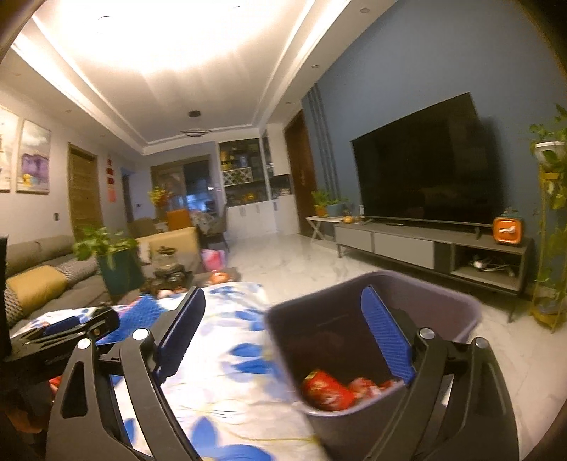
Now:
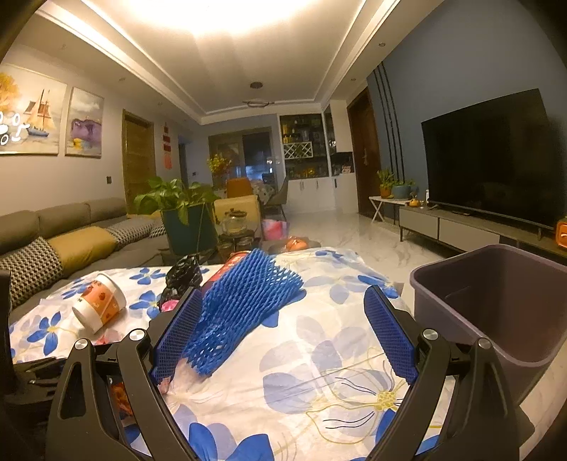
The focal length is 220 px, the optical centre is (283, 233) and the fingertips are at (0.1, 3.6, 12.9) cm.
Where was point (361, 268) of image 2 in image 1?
[247, 302]
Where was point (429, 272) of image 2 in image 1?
[289, 308]
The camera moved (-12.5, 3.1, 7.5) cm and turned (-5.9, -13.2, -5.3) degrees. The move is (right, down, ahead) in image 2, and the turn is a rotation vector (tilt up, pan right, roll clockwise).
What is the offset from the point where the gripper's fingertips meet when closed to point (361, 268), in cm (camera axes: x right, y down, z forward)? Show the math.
Same point in image 1: (247, 302)
Lens distortion: too large to triangulate
Depth ≈ 35.5 cm
Right of the camera ≈ 13.3 cm
Down from the camera ≈ 6.1 cm
Offset = (right, down, depth) - fingertips = (13.3, 6.1, 35.5) - (0.1, 3.6, 12.9) = (13.2, 2.5, 22.6) cm
Between the fingers? no
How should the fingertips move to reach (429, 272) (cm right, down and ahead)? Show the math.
Same point in image 1: (289, 308)
Lens distortion: too large to triangulate
Depth ≈ 24.9 cm
Right of the camera ≈ 19.9 cm
Down from the camera ≈ 5.4 cm
Offset = (right, down, depth) - fingertips = (19.9, 5.4, 24.9) - (0.1, 3.6, 12.9) = (19.8, 1.8, 12.0) cm
Between the fingers? no
